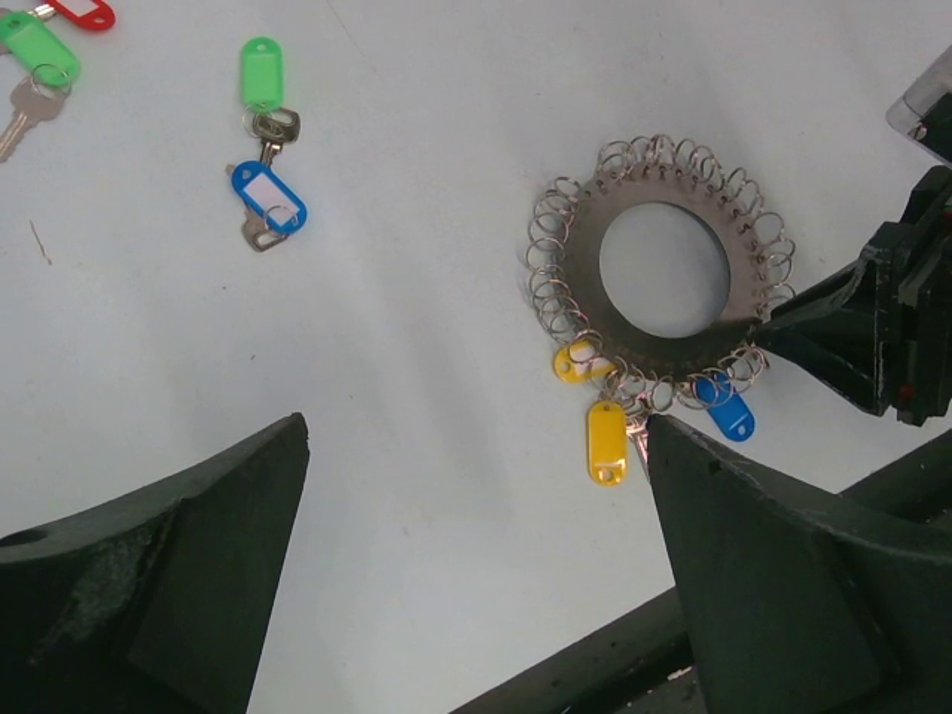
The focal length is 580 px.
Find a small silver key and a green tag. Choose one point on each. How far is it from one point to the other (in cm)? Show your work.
Small silver key: at (34, 107), depth ≈ 30.9 cm
Green tag: at (262, 63), depth ≈ 32.8 cm
Gap across the image ≈ 12.0 cm
Depth gap = 32.8 - 30.9 = 1.9 cm
Distance = √(gap across the image² + depth gap²) = √(12.0² + 1.9²) = 12.1 cm
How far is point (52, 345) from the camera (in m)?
0.297
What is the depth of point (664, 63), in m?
0.375
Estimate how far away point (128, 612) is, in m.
0.075
